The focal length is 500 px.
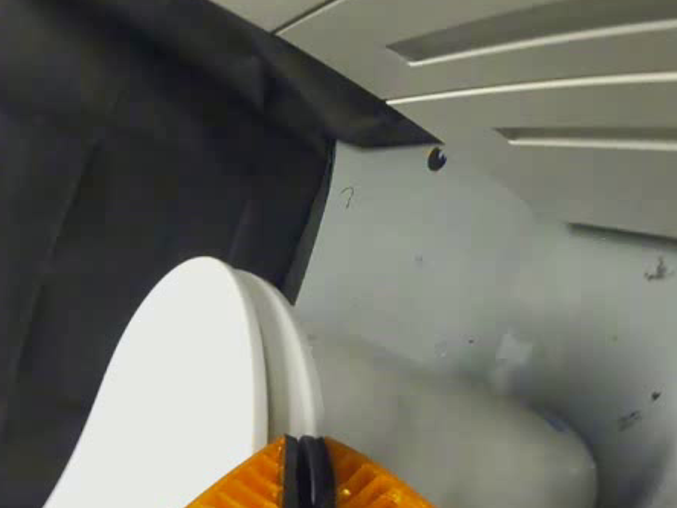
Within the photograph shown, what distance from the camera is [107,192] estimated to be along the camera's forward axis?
99.4 cm

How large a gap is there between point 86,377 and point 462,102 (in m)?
0.970

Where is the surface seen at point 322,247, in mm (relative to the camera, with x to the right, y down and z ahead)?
(-34, -15, 1068)

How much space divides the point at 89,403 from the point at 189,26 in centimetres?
98.5

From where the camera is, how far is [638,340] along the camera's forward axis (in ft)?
1.540

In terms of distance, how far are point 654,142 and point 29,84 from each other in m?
1.149

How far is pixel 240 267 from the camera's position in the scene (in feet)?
3.750

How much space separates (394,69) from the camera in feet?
1.095

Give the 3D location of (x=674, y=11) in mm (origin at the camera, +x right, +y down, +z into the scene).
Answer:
(141, -112, 148)

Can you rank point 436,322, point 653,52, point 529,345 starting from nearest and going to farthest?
point 653,52 → point 529,345 → point 436,322

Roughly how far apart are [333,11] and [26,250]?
0.914 metres

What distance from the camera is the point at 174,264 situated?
41.90 inches

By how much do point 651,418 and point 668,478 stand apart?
0.260 ft

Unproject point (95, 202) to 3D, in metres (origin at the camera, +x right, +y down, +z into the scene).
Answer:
(-0.522, -0.124, 0.980)

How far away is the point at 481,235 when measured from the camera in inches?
28.13

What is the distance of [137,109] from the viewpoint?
3.387ft

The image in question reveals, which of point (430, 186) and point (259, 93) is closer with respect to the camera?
point (430, 186)

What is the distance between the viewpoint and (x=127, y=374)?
14.00 inches

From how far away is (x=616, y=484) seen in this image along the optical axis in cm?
41.8

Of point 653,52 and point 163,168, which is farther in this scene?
point 163,168

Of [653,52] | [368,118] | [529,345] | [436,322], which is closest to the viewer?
[653,52]

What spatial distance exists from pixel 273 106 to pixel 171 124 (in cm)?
25.6
